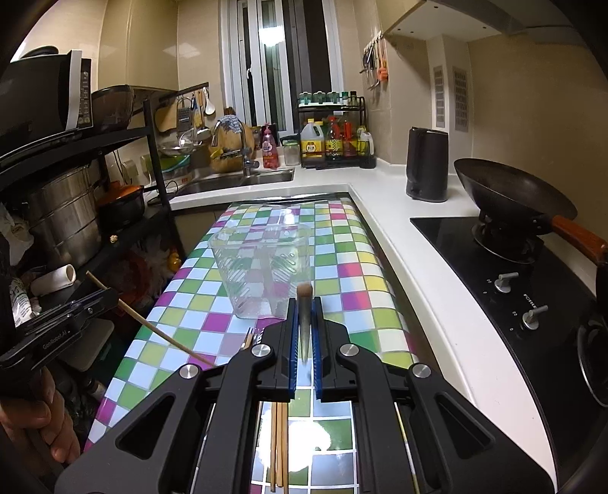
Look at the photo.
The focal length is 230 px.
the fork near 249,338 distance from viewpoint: 356mm.
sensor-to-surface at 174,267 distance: 1039mm.
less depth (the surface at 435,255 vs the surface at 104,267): The surface at 435,255.
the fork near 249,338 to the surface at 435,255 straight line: 392mm.
